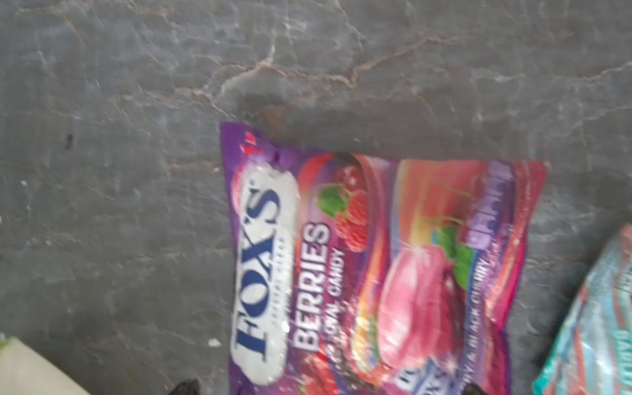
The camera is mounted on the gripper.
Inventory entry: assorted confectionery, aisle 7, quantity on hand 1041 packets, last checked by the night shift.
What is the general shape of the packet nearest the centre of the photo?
The packet is roughly rectangular.
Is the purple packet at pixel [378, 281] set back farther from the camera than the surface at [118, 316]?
no
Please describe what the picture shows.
The picture shows a colourful packet of Fox's candy lying on a grey, veined surface, with part of another packet at the right edge and a pale object in the lower left corner.
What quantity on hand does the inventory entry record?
The entry records a quantity on hand of 1041 packets.
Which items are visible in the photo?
Fox's candy packet, partly visible teal-and-orange packet, pale object, grey veined surface
